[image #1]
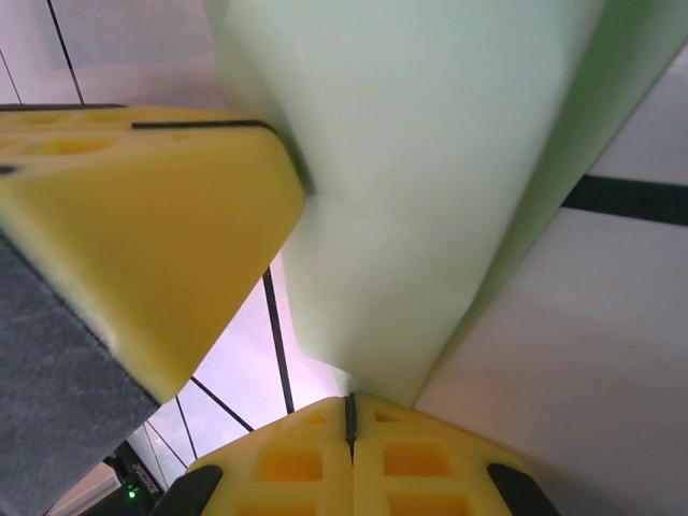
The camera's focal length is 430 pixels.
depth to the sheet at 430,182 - 5.9 cm
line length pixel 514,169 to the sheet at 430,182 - 1.2 cm
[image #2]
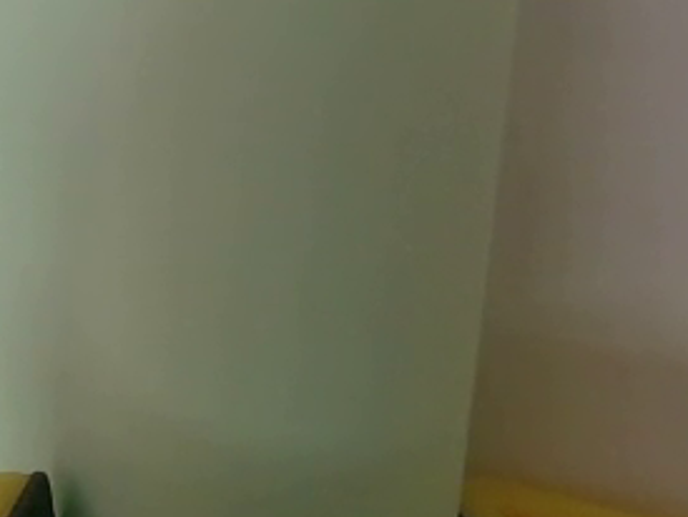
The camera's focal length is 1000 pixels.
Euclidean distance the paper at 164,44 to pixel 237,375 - 3.1 cm
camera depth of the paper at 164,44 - 8.4 cm
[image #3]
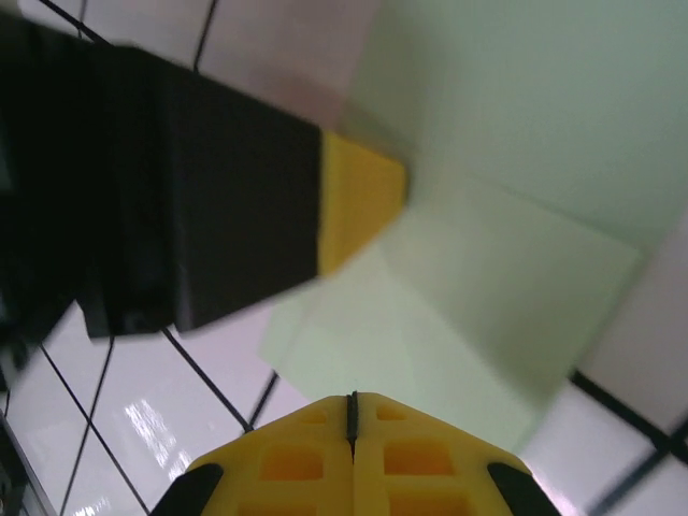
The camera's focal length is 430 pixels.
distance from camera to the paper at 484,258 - 11.7 cm
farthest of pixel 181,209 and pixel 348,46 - pixel 348,46
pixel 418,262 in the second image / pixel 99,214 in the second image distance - 3.0 cm
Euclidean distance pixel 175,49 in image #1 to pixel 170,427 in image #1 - 22.0 cm
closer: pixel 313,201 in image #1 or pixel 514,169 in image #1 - pixel 514,169 in image #1
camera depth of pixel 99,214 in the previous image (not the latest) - 9.1 cm
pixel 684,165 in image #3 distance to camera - 9.1 cm
